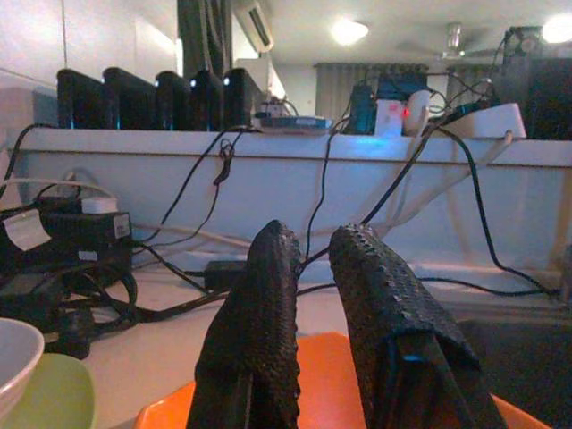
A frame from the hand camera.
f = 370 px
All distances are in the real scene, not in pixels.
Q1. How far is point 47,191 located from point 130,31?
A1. 583 millimetres

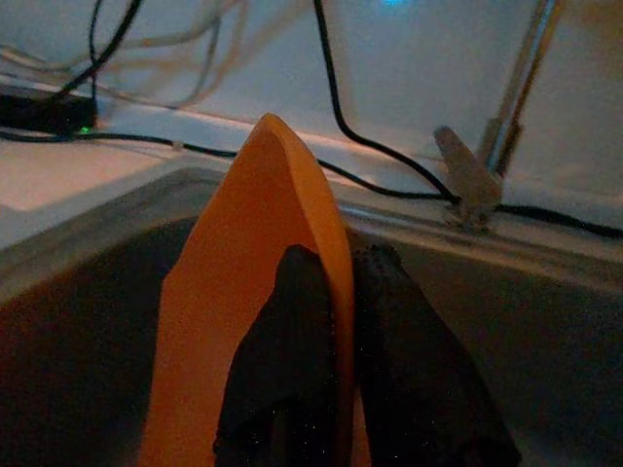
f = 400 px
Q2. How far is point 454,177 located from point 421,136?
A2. 88 millimetres

